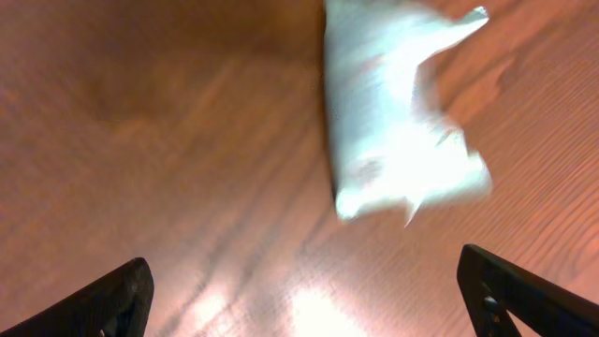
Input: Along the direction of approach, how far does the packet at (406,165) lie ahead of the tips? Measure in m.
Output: 0.110 m
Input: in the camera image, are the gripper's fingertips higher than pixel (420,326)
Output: yes
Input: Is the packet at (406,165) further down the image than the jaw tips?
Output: no
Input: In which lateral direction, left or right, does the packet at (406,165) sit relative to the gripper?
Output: right
